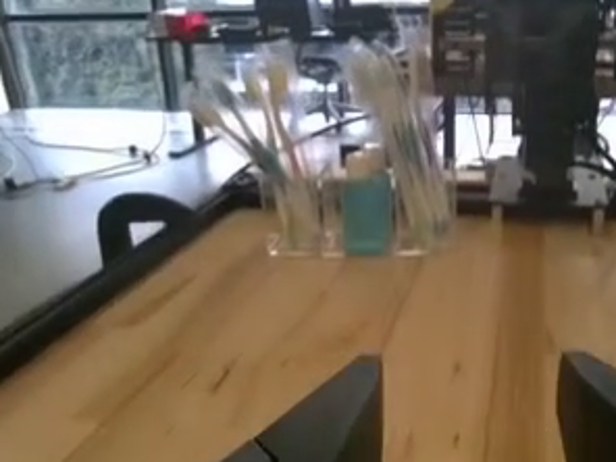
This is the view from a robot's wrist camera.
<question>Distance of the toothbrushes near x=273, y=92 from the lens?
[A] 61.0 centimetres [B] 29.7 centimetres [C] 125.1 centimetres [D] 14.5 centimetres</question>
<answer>[A]</answer>
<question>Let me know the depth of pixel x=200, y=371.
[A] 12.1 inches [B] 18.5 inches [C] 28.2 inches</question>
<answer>[B]</answer>
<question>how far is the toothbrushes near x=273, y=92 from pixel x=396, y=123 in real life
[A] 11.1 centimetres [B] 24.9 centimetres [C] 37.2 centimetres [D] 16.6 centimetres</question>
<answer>[A]</answer>
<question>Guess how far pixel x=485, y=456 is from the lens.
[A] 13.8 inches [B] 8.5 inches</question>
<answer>[A]</answer>
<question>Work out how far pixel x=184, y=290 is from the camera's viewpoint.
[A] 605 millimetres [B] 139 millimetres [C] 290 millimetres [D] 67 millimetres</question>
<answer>[A]</answer>
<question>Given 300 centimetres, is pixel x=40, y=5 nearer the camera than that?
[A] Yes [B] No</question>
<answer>[B]</answer>
